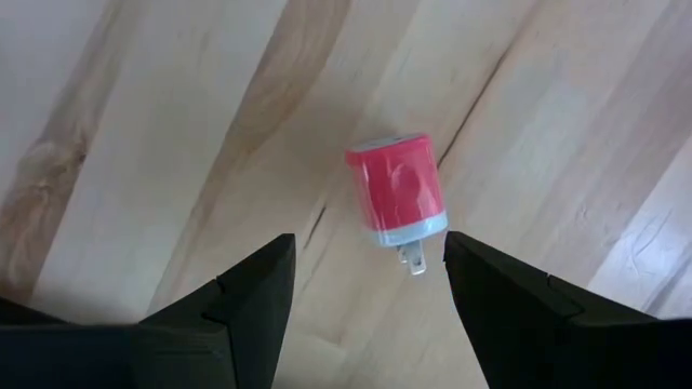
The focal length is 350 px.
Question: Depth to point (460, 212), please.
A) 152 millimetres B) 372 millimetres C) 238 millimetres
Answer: A

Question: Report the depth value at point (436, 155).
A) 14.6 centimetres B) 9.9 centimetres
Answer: A

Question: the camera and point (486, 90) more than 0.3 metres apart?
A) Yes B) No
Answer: B

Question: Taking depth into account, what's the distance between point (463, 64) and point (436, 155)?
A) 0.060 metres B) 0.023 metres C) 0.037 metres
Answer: C

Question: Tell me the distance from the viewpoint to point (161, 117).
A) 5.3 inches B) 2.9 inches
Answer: A

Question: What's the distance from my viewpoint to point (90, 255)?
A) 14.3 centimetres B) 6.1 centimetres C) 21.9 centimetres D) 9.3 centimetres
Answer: A

